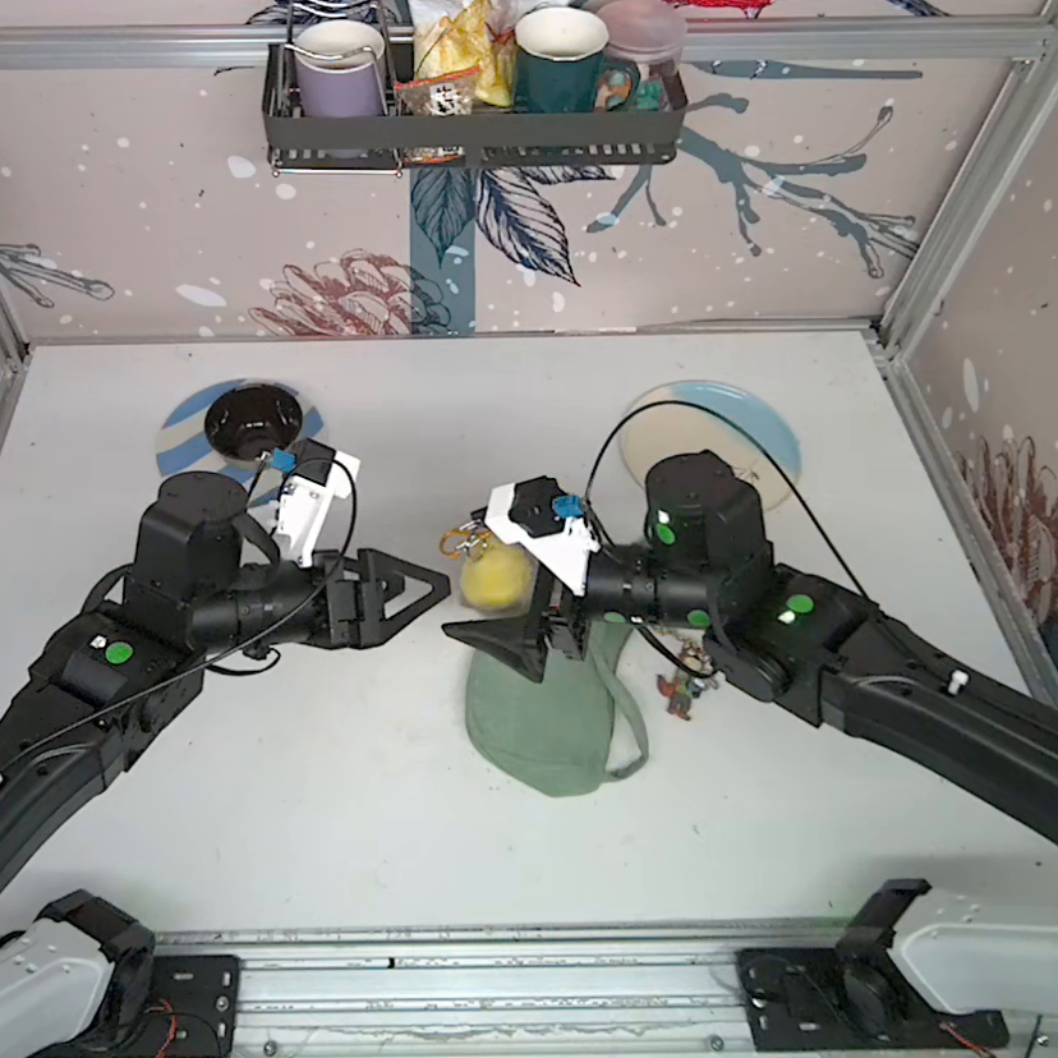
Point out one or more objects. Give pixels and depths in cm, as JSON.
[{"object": "black bowl", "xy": [242, 412], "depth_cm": 107.6}]
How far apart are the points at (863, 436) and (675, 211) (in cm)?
36.0
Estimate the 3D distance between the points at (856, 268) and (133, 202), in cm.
94.6
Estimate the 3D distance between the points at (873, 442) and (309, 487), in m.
0.780
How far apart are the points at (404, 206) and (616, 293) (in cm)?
31.4
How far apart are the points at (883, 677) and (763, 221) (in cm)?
79.2
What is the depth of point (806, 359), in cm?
120.9
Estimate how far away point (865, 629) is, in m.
0.561
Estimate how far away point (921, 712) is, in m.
0.510
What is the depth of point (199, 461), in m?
1.102
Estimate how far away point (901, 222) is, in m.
1.191
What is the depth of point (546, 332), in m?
1.285
